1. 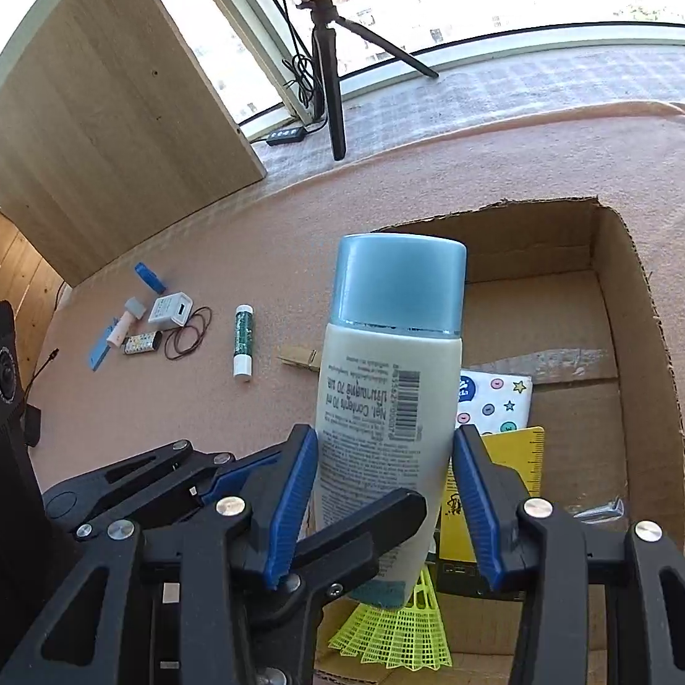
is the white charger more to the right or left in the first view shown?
left

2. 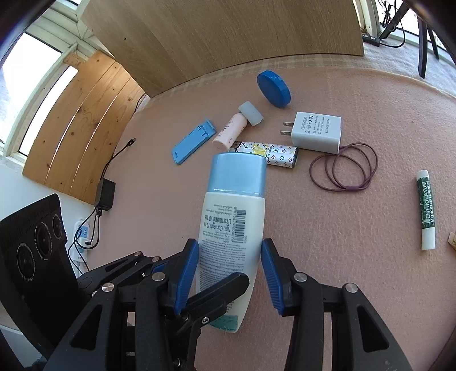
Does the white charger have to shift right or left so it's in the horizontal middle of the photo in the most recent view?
left

